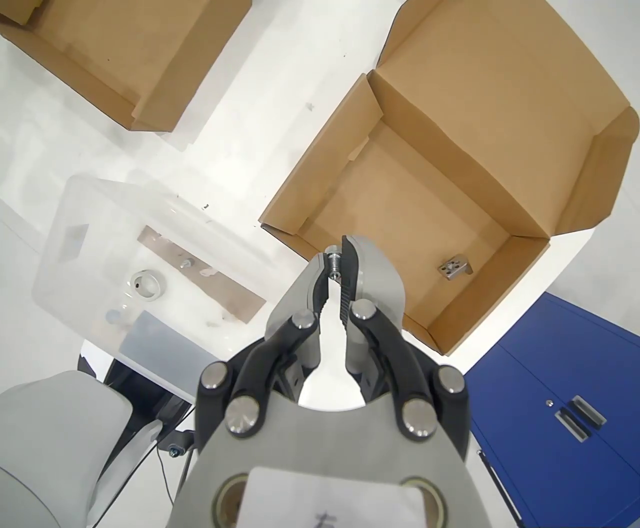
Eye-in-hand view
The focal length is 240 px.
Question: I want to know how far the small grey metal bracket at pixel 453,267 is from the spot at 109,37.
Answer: Best guess: 59.8 centimetres.

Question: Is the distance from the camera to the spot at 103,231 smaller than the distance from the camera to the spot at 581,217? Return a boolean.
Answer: false

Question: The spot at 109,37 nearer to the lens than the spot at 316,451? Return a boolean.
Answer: false

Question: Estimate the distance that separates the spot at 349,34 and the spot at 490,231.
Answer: I get 34.7 centimetres.

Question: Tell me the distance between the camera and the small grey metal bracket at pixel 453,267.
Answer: Around 35.7 centimetres.

